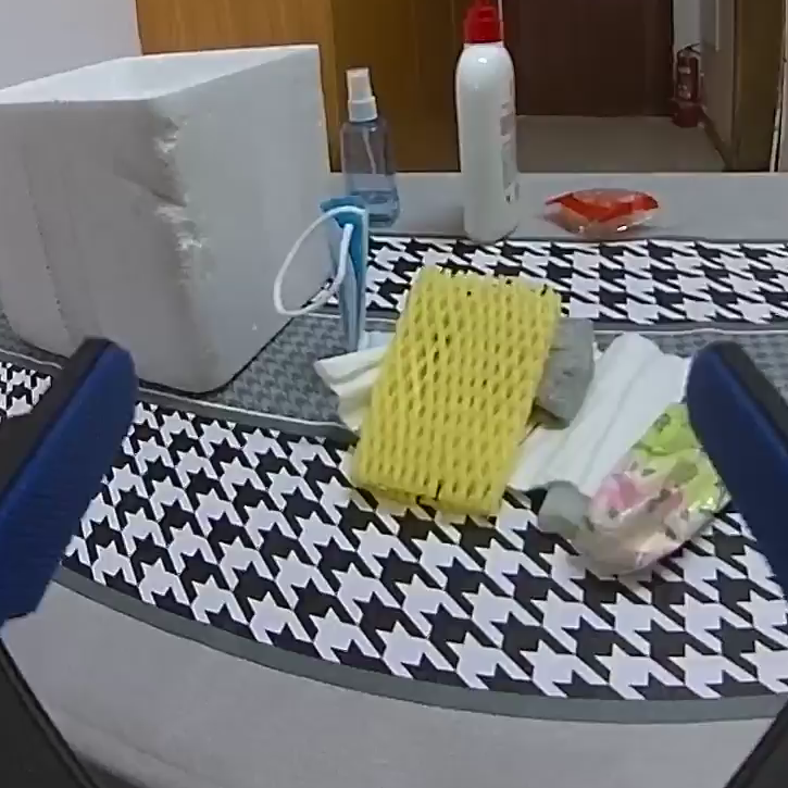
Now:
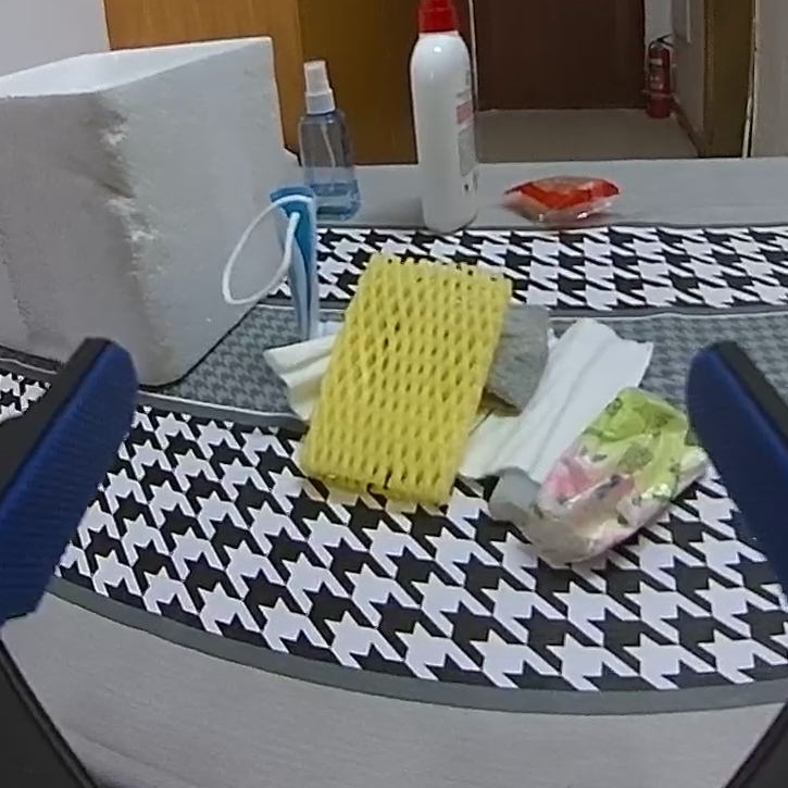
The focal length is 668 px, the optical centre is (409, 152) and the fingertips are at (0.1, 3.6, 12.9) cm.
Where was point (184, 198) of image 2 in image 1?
[232, 206]
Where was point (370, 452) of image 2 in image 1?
[421, 464]
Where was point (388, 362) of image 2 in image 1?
[439, 374]
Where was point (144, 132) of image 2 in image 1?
[195, 139]
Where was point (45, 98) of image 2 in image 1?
[95, 103]
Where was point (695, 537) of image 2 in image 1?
[737, 550]
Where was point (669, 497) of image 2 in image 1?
[713, 511]
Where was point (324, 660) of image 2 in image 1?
[375, 669]
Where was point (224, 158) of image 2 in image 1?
[273, 166]
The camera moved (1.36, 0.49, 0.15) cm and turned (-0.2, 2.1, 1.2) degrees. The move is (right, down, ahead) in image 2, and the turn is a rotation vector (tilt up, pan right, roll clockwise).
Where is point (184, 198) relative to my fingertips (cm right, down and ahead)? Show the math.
In image 1: (232, 206)
Lens distortion: too large to triangulate
Estimated depth ≈ 33.5 cm
Right of the camera ≈ -11.8 cm
Down from the camera ≈ 2.4 cm
From the fingertips = (right, down, depth) − fingertips = (-11.8, 2.4, 33.5) − (0.1, 3.6, 12.9) = (-11.9, -1.2, 20.6) cm
Between the fingers? no
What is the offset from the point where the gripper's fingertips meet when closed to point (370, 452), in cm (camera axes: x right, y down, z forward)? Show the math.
In image 1: (421, 464)
Lens distortion: too large to triangulate
Estimated depth ≈ 24.4 cm
Right of the camera ≈ -1.6 cm
Down from the camera ≈ 11.8 cm
From the fingertips = (right, down, depth) − fingertips = (-1.6, 11.8, 24.4) − (0.1, 3.6, 12.9) = (-1.7, 8.2, 11.5) cm
Between the fingers? no
